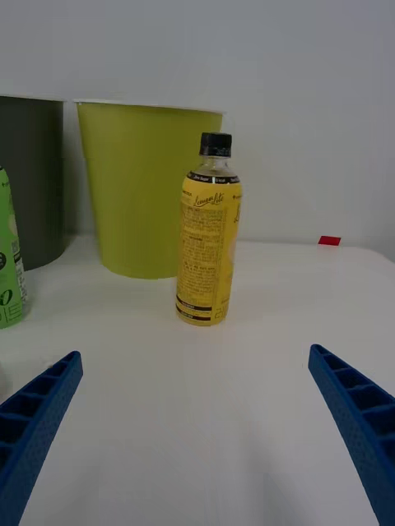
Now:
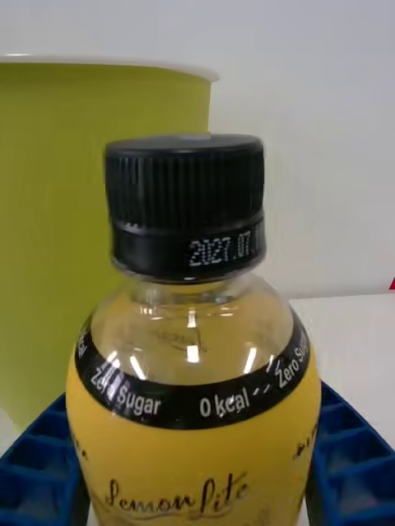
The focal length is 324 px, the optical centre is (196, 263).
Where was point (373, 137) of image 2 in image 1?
[307, 148]
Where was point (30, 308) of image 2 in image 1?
[144, 195]
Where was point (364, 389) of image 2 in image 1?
[286, 274]
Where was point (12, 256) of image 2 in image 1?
[145, 171]
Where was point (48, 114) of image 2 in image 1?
[172, 122]
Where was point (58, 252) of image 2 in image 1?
[161, 172]
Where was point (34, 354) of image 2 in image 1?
[139, 218]
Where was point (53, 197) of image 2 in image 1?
[165, 150]
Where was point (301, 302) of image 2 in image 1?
[263, 243]
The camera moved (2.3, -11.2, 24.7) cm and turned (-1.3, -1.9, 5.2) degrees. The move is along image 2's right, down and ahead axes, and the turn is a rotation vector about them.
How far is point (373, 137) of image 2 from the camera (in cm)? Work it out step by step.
In image 1: (307, 148)
Lens distortion: small
With the camera's turn undone = (307, 148) rotated by (1.3, 1.9, -5.2) degrees = (309, 128)
Disparity in x = 309 - 373 = -64 px
Pixels from centre = 309 - 196 = 113 px
Depth = (focal length · move right - pixels from centre · move ahead) / disparity = (324 · 2.3 - 113 · 24.7) / (-64) = (745.2 - 2791.1) / (-64) = -2045.9 / (-64) = 32.0 cm
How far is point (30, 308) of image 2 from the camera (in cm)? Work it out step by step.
In image 1: (144, 195)
Lens distortion: small
With the camera's turn undone = (144, 195) rotated by (1.3, 1.9, -5.2) degrees = (148, 192)
Disparity in x = 148 - 30 = 118 px
Pixels from centre = 148 - 196 = -48 px
Depth = (focal length · move right - pixels from centre · move ahead) / disparity = (324 · 2.3 - (-48) · 24.7) / 118 = (745.2 - (-1185.6)) / 118 = 1930.8 / 118 = 16.4 cm
